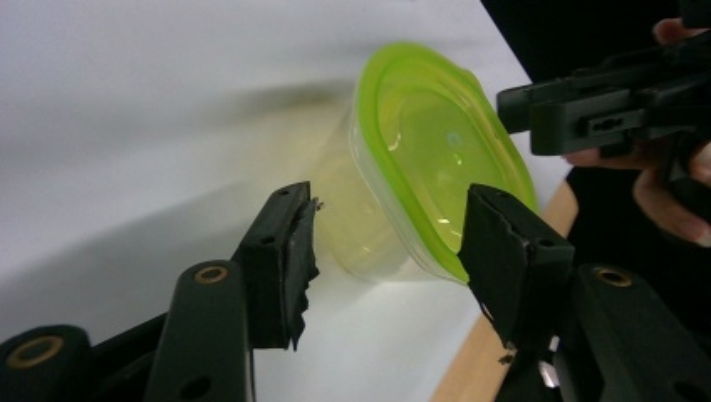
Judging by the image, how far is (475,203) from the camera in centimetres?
9.6

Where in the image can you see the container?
(420, 159)

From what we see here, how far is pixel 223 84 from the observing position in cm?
16.3

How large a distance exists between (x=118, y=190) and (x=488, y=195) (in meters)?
0.116

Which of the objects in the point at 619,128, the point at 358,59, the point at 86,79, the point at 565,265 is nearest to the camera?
the point at 565,265

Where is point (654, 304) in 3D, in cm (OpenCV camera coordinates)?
(5.0, 1.7, 6.0)

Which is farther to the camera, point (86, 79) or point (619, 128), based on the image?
point (619, 128)

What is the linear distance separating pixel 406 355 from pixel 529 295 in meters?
0.111

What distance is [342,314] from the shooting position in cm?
15.7

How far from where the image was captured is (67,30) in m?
0.129

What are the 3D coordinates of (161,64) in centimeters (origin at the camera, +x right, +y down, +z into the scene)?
(-7.9, -5.6, 14.7)

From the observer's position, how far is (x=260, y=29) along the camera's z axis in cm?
19.1

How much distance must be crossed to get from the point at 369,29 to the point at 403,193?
0.661 ft

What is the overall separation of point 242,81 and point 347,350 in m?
0.130

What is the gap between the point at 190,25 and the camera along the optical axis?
16.3 centimetres

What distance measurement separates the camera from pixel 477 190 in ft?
0.320

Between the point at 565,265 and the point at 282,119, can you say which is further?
the point at 282,119

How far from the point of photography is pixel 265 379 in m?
0.127
